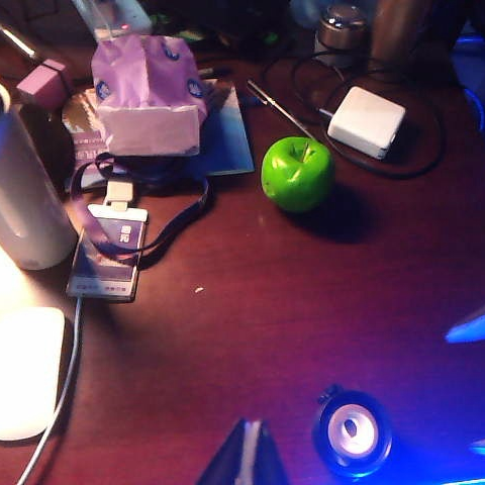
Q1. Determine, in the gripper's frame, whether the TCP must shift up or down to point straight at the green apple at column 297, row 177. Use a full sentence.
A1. In gripper coordinates, the vertical direction toward the green apple at column 297, row 177 is down.

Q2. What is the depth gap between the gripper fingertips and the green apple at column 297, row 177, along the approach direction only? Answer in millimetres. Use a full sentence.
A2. The fingertips would draw level with the green apple at column 297, row 177 after a forward move of 375 millimetres.

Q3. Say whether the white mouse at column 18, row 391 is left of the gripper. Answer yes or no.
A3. yes

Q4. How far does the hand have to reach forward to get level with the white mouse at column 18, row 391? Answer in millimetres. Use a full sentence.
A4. The axial distance from the jaws to the white mouse at column 18, row 391 is 207 millimetres.

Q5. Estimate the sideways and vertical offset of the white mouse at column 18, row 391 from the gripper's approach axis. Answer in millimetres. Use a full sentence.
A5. The in-plane displacement from the gripper axis to the white mouse at column 18, row 391 amounts to 221 millimetres left and 212 millimetres down.

